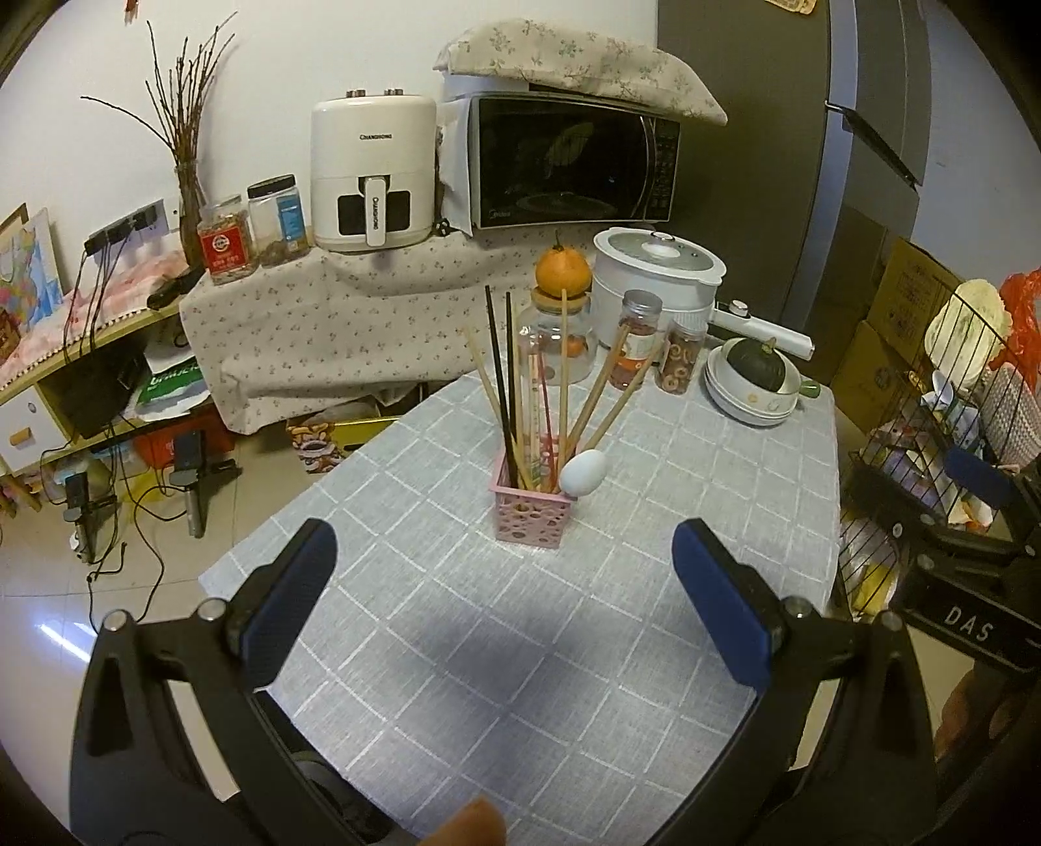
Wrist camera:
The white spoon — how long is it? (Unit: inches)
1.8 inches
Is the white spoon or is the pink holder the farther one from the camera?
the pink holder
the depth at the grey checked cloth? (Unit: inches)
12.4 inches
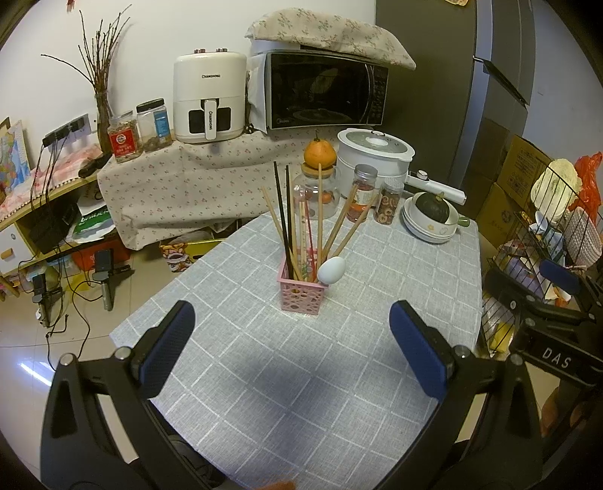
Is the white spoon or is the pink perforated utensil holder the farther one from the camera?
the pink perforated utensil holder
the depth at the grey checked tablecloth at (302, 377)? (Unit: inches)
12.4 inches
